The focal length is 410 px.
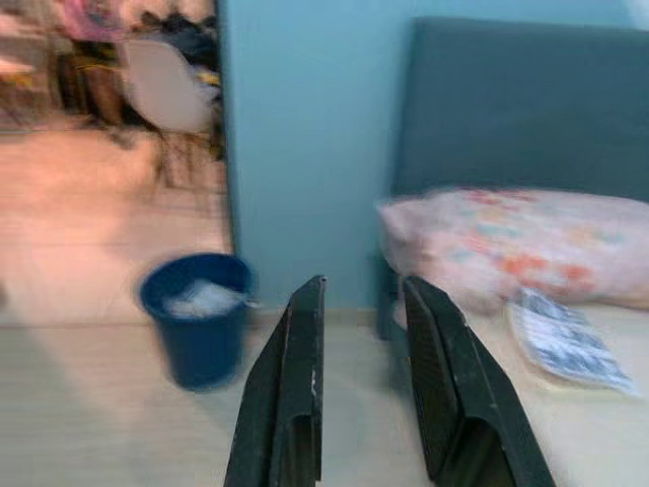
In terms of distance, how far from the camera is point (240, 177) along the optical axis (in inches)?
38.01

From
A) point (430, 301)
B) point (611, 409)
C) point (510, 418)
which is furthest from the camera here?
point (611, 409)

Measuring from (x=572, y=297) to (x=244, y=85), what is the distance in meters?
0.739

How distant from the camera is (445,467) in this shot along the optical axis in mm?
77

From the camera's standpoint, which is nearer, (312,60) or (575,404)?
(575,404)

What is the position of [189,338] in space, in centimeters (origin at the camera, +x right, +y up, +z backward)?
(-30.2, -22.0, -91.2)

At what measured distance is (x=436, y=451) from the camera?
7.8cm

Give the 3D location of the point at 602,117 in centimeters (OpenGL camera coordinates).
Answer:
(63.4, 27.8, -93.6)

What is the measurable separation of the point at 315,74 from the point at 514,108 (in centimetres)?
44.2

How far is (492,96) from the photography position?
884mm

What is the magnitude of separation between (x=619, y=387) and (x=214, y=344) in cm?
75.3

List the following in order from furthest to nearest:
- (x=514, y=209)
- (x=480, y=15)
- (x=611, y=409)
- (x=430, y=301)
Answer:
1. (x=480, y=15)
2. (x=514, y=209)
3. (x=611, y=409)
4. (x=430, y=301)

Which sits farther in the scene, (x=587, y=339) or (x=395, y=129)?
(x=395, y=129)

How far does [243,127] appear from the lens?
91.3 centimetres

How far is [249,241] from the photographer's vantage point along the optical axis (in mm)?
1060

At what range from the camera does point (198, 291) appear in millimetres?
1085

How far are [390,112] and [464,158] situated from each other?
0.658 feet

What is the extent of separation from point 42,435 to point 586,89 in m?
1.417

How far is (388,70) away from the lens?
35.20 inches

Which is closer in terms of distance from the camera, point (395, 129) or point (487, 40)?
point (487, 40)

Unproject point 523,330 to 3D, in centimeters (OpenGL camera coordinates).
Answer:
(30.5, -14.0, -63.0)

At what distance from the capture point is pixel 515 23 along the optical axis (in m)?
0.847

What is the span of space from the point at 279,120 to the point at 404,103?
0.284 meters
